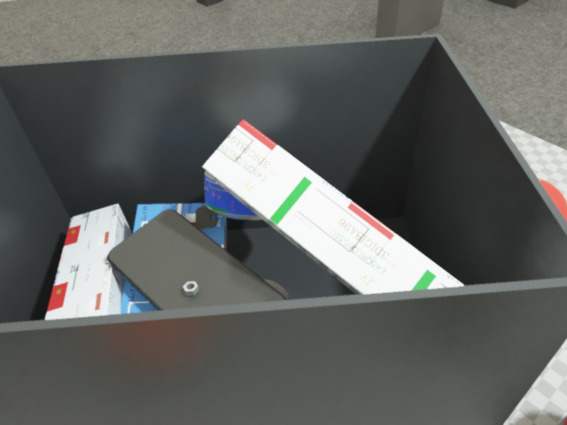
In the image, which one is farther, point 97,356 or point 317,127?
point 317,127

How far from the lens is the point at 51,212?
47.5cm

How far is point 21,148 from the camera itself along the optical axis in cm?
42.8

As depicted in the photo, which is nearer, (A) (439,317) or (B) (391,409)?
(A) (439,317)

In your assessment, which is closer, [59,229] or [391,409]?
[391,409]

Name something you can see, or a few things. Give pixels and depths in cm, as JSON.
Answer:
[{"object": "key", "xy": [203, 218], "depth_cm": 41.7}, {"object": "phone", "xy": [182, 261], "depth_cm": 37.3}, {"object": "box", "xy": [319, 218], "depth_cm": 31.4}]

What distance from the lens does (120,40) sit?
97.75 inches

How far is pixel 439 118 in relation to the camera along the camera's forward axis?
39.9 centimetres

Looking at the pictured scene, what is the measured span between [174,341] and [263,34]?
2438mm

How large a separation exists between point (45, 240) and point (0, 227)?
2.88 inches

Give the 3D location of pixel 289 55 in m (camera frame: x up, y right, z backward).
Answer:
(0.133, 0.005, -0.397)

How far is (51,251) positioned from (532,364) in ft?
1.399

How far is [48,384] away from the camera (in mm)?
247

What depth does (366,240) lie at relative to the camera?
0.308 meters

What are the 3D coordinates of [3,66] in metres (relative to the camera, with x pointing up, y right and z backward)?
(0.120, -0.230, -0.390)

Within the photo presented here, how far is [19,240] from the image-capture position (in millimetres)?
414

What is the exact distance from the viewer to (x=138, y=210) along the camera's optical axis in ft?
1.413

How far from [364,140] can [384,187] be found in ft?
0.231
